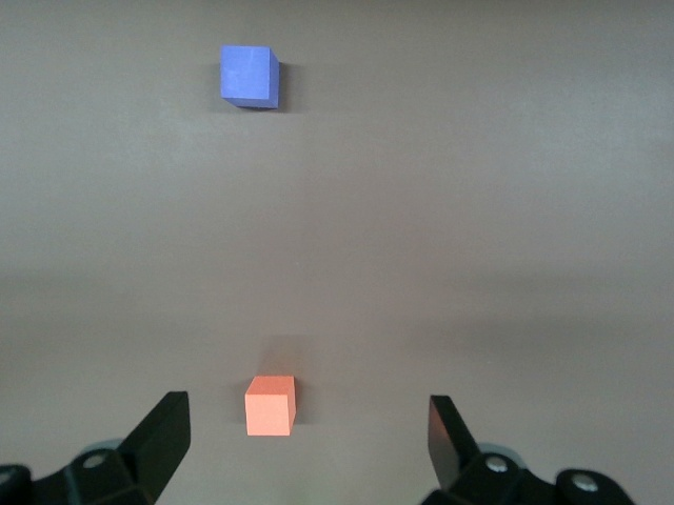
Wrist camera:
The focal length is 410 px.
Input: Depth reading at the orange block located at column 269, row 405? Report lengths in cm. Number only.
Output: 56.8
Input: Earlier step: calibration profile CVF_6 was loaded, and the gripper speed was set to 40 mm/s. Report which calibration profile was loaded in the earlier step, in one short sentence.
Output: The calibration profile loaded was CVF_6.
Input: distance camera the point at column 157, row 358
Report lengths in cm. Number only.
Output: 62.3
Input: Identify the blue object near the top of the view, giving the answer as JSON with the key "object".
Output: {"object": "block"}
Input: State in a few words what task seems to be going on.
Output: Picking up or stacking blocks
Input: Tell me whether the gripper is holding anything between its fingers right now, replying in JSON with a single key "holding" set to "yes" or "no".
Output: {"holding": "no"}
